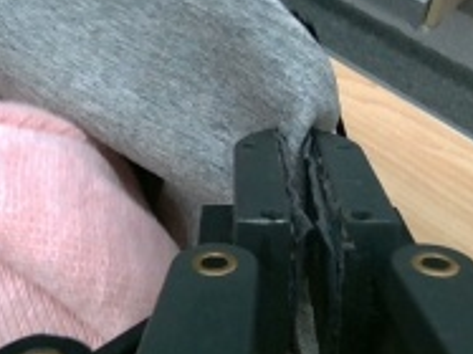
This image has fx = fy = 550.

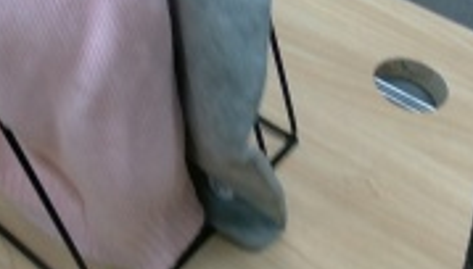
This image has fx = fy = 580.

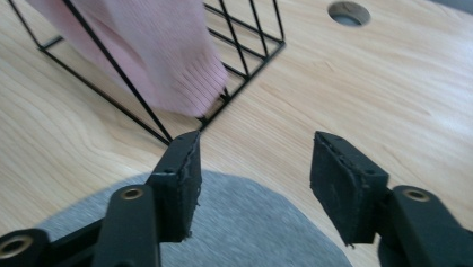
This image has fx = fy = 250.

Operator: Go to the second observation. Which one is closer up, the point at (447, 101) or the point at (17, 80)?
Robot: point at (17, 80)
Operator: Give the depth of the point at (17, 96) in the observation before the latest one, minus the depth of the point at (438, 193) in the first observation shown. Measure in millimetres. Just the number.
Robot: -168
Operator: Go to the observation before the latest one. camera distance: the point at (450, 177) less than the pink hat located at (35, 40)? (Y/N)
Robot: N
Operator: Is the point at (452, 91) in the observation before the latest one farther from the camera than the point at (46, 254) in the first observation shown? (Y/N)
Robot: Y
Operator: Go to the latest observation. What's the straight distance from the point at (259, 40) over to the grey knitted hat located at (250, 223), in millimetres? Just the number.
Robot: 186
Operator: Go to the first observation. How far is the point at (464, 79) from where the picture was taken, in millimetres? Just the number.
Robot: 1316
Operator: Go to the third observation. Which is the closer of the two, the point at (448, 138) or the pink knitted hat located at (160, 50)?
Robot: pink knitted hat located at (160, 50)
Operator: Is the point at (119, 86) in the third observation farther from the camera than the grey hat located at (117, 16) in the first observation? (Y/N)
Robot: Y
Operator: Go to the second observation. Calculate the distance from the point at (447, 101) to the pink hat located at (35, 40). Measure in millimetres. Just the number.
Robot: 299
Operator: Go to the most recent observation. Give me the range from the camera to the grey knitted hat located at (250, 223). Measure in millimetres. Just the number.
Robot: 162
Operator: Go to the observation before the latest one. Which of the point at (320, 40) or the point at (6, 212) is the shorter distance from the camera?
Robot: point at (6, 212)
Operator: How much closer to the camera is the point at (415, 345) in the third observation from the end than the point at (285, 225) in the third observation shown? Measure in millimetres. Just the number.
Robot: 98
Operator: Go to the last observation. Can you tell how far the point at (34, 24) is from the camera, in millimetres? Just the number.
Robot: 263
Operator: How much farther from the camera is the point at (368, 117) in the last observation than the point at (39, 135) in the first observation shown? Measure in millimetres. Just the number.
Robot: 93
